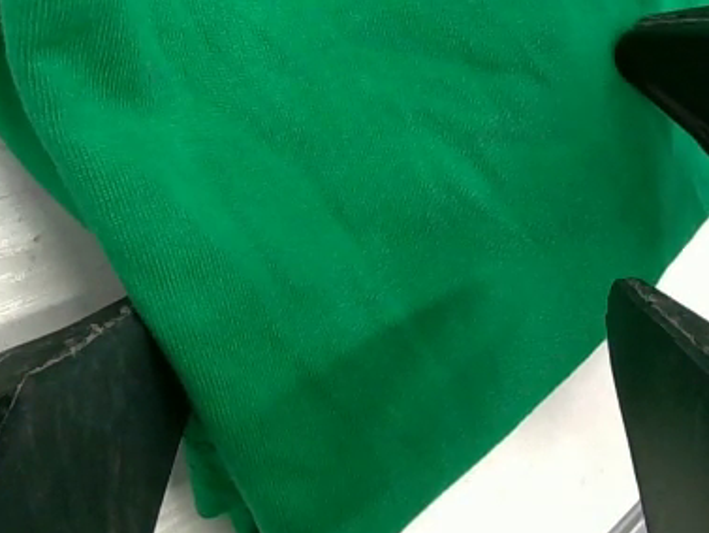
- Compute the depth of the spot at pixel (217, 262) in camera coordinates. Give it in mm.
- Looks like 128 mm.
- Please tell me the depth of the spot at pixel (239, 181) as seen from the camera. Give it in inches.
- 5.1 in, roughly.
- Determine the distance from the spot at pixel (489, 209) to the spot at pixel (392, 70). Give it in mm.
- Somewhere around 41 mm.
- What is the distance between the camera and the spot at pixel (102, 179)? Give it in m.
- It's roughly 0.115 m from the lens.
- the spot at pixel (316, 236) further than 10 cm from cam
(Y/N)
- Y
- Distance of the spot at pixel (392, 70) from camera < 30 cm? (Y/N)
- Y
